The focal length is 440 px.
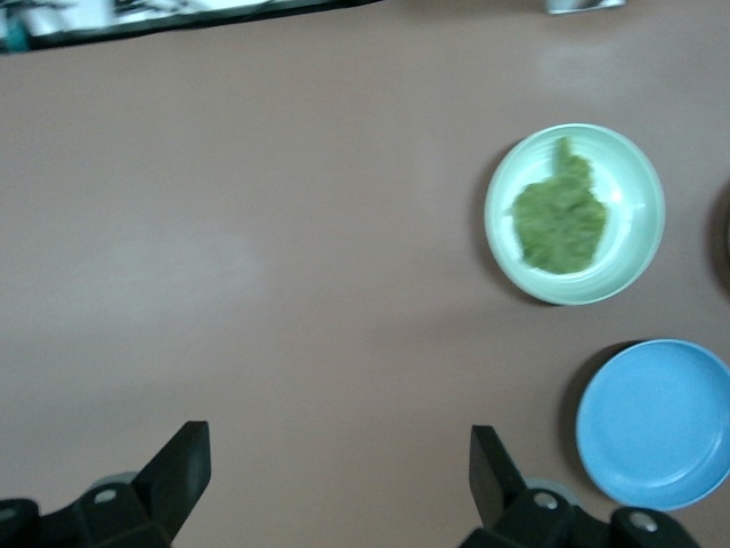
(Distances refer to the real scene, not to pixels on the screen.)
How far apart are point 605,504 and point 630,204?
356 mm

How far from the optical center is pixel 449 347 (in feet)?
1.68

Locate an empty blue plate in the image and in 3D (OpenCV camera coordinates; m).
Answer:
[656,421], at (0.338, 0.167, 0.514)

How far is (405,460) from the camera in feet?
1.69

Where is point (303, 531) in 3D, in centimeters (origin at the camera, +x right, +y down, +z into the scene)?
(-7.6, 29.5, 51.3)

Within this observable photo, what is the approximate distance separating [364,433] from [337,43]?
44.2cm

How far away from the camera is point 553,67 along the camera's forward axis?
0.50 m

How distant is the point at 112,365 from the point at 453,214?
1.389 feet

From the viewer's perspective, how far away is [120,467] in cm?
50.2

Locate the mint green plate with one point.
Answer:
[633,244]

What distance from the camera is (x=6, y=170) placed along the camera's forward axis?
0.48 metres

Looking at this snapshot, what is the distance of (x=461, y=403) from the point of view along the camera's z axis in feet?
1.69

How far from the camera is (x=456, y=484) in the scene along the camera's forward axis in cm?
51.8

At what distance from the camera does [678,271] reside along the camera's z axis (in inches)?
20.39

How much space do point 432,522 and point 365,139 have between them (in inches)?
17.77

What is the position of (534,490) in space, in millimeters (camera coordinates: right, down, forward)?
(41, 53, 110)
